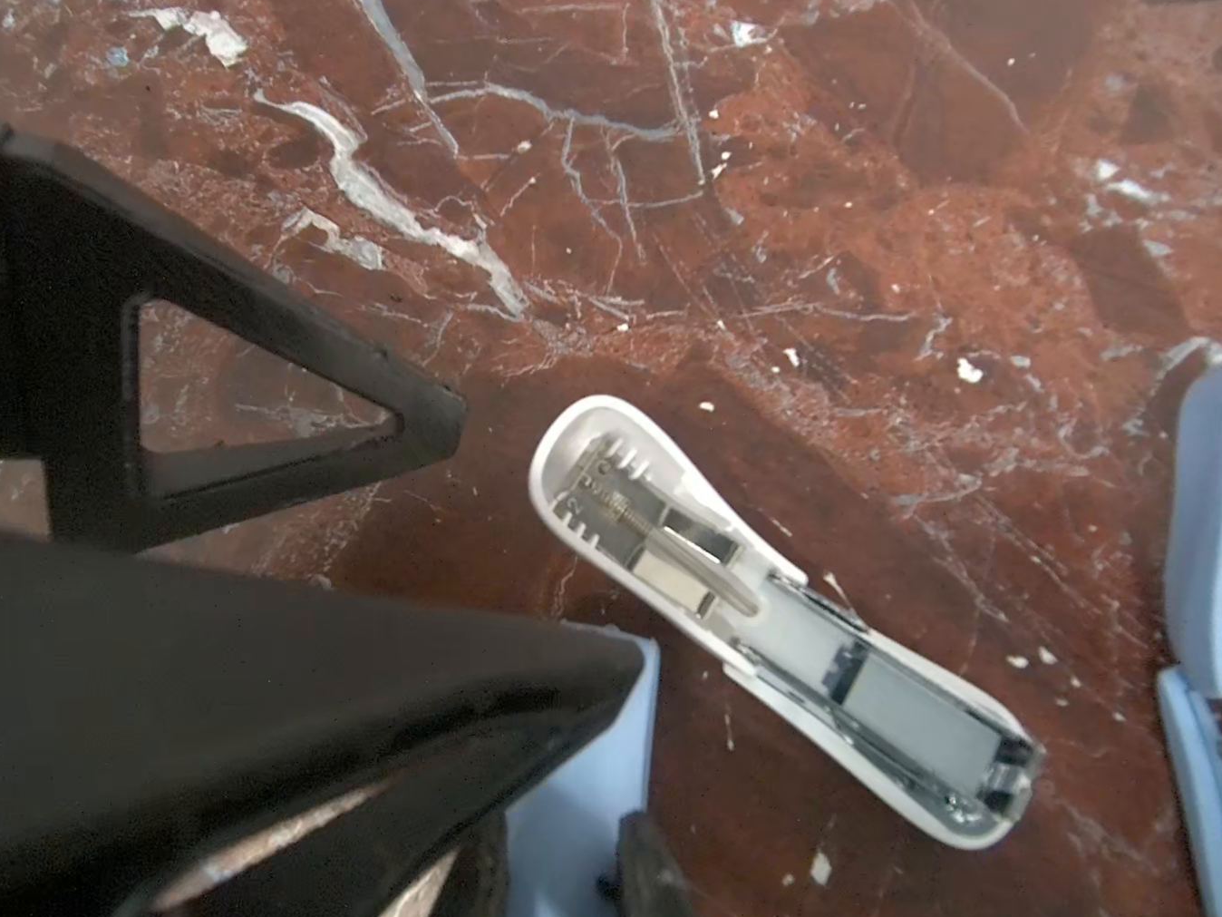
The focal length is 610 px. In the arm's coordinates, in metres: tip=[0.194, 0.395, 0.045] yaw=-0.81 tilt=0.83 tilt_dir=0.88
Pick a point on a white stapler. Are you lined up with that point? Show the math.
White stapler: at (790, 629)
Spot straight below the gripper: (550, 837)
Error right in the image ≈ 0.047 m
Error up in the image ≈ 0.033 m
Image right, in the arm's axes = (cos(yaw), sin(yaw)) = (cos(-0.81), sin(-0.81)) = (0.689, -0.724)
Image up, in the arm's axes = (-sin(yaw), cos(yaw)) = (0.724, 0.689)
Move = error right · image right + error up · image up = 0.047 · (0.689, -0.724) + 0.033 · (0.724, 0.689) = (0.056, -0.011) m
New position = tip + move = (0.194, 0.395) + (0.056, -0.011) = (0.250, 0.384) m
Distance to move = √(0.056² + (-0.011)²) = 0.057 m
Lined up (within 0.02 m)? 0.057 ≥ 0.02, so no
